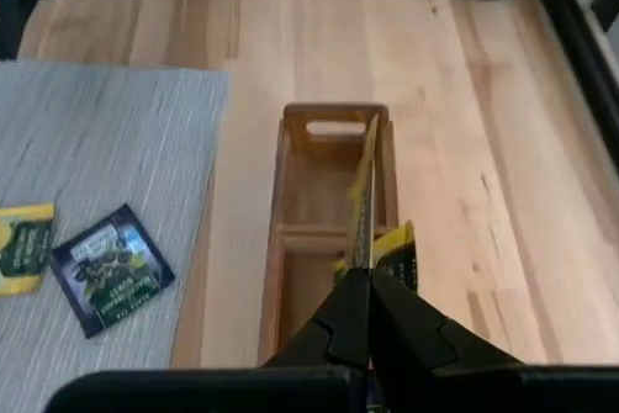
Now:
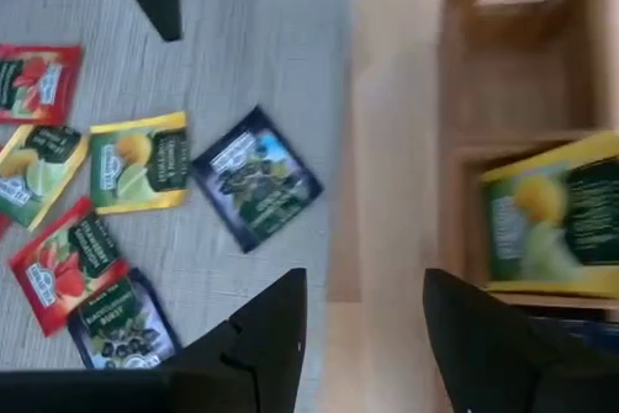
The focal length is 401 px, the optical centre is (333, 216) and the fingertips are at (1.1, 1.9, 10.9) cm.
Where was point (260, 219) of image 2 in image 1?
[110, 305]
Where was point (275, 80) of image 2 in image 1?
[146, 185]
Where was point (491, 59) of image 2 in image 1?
[324, 174]
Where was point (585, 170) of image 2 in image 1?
[387, 257]
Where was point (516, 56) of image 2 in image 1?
[343, 172]
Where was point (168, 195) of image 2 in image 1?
[18, 281]
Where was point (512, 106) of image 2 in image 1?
[338, 209]
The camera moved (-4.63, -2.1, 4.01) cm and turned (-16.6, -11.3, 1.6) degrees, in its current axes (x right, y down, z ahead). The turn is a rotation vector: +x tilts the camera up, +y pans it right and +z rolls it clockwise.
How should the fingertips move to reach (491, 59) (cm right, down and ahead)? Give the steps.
In image 1: (324, 174)
Lens distortion: small
Without the rotation = (324, 174) rotated by (16.6, 11.3, -1.6) degrees = (404, 46)
Disparity in x = 404 - 491 = -87 px
Pixels from centre = 404 - 333 = 71 px
Depth = (focal length × move right - pixels from centre × move ahead) / disparity = (401 × (-4.63) - 71 × 4.01) / (-87) = (-1856.63 - 284.71) / (-87) = -2141.34 / (-87) = 24.6 cm
Right of the camera = (x - centre x) × depth / focal length = (491 - 333) × 24.6 / 401 = 9.7 cm
Down from the camera = (y - centre y) × depth / focal length = (59 - 216) × 24.6 / 401 = -9.6 cm
From the fingertips = (right, down, depth) - fingertips = (9.7, -9.6, 24.6) - (1.1, 1.9, 10.9) = (8.6, -11.5, 13.7) cm
If I closed now, would that point be between the fingertips? no
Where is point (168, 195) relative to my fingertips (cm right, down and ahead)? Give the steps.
In image 1: (18, 281)
Lens distortion: small, but the point shifts too little to triangulate reliably
Depth ≈ 26.7 cm
Right of the camera = (x - centre x) × depth / focal length = (168 - 333) × 26.7 / 401 = -11.0 cm
Down from the camera = (y - centre y) × depth / focal length = (195 - 216) × 26.7 / 401 = -1.4 cm
From the fingertips = (right, down, depth) - fingertips = (-11.0, -1.4, 26.7) - (1.1, 1.9, 10.9) = (-12.1, -3.3, 15.8) cm
If I closed now, would that point be between the fingertips? no
